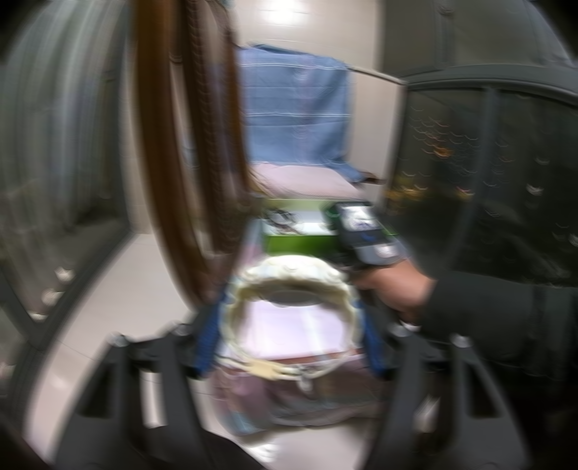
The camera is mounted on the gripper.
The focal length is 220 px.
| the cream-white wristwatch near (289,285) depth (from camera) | 9.3 cm. |
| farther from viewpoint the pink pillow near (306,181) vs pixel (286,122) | Pixel (286,122). |
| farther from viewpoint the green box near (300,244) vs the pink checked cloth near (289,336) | The green box. |
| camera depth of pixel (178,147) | 16.9 cm. |
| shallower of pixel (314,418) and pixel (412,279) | Pixel (412,279). |
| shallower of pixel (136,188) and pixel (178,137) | Pixel (178,137). |
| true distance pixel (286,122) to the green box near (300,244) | 97.5 cm. |
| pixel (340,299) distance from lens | 10.3 cm. |
